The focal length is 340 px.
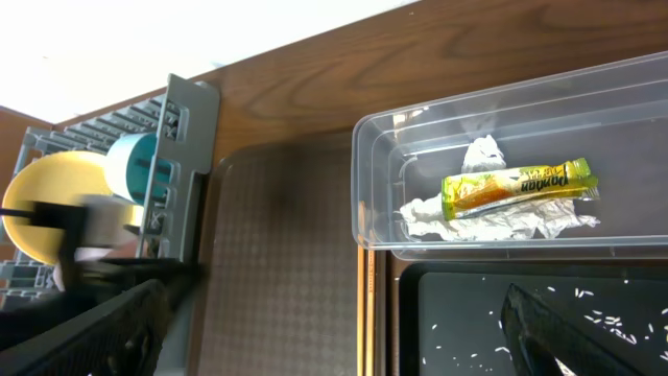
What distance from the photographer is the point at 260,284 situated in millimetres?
467

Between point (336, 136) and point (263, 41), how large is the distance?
0.23 m

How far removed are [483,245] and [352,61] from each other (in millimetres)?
315

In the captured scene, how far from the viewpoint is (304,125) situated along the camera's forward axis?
50.2 centimetres

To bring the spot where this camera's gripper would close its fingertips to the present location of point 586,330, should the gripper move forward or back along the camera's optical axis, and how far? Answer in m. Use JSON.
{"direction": "back", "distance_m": 0.028}

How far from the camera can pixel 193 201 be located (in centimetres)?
54.2

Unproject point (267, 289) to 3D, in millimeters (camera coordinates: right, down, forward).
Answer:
(-86, 140, 460)

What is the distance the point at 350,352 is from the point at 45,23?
68.5 centimetres

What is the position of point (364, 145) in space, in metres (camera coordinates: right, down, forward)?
(0.034, -0.041, 0.342)

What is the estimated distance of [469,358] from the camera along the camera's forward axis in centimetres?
32.9

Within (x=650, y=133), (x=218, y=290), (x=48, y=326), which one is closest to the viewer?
(x=48, y=326)

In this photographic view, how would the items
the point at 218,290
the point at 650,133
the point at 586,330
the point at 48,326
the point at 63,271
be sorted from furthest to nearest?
the point at 218,290, the point at 650,133, the point at 63,271, the point at 48,326, the point at 586,330

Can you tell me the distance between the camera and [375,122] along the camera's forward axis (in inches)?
13.43

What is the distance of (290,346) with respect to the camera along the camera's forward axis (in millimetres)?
422

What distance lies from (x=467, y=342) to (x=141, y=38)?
2.135 ft

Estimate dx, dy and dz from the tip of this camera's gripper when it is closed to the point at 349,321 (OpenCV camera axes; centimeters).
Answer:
(2.1, 12.2, 30.0)

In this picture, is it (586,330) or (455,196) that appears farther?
(455,196)

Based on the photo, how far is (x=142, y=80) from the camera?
0.69 m

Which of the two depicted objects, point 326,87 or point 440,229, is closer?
point 440,229

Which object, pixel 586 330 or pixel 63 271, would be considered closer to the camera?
pixel 586 330

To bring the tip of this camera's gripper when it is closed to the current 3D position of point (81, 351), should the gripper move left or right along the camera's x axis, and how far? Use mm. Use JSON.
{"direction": "left", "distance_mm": 48}

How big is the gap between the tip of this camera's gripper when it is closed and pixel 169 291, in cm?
25.9

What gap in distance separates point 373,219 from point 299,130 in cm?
22.3

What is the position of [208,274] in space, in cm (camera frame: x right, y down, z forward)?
(-18.8, 13.4, 51.7)

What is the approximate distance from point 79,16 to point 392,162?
0.54m

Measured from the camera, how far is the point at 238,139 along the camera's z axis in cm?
56.2

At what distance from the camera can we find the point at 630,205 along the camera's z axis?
29.8 cm
